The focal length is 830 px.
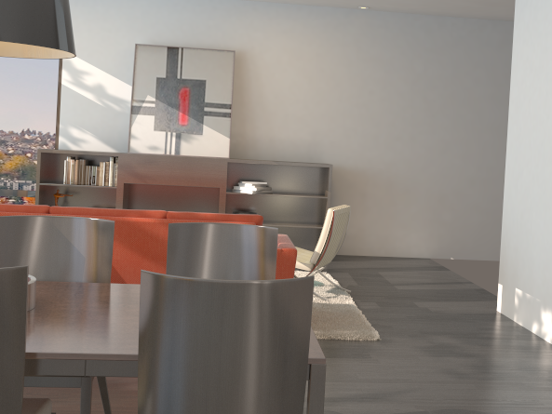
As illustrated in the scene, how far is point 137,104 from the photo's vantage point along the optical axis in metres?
10.0

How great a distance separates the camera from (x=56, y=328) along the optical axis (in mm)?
2671

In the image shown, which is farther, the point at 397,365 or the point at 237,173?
the point at 237,173

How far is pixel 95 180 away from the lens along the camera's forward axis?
9813mm

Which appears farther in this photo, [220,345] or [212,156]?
[212,156]

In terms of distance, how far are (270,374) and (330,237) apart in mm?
4835

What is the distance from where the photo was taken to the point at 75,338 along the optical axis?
8.39 feet

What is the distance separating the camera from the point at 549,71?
615cm

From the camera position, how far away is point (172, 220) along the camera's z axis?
5602mm

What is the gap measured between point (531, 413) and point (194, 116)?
6612 mm

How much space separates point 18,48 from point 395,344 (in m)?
3.50

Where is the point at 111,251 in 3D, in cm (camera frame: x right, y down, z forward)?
(-70, 19, 360)

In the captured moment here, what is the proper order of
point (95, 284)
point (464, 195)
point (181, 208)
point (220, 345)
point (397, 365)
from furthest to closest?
point (464, 195) > point (181, 208) > point (397, 365) > point (95, 284) > point (220, 345)

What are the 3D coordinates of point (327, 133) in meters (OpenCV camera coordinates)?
(0.65, -0.94, 10.47)

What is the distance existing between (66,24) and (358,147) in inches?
310

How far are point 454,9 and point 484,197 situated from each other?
2474mm

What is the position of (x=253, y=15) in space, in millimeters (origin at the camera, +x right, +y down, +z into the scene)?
(-279, -2404, 10306)

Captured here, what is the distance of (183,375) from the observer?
2.23m

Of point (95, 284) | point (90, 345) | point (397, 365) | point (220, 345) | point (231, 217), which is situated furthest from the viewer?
point (231, 217)

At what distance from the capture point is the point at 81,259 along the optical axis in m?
3.68

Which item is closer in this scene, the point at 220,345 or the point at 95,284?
the point at 220,345

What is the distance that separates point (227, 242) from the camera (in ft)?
12.3

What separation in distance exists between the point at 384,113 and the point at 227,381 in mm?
8567
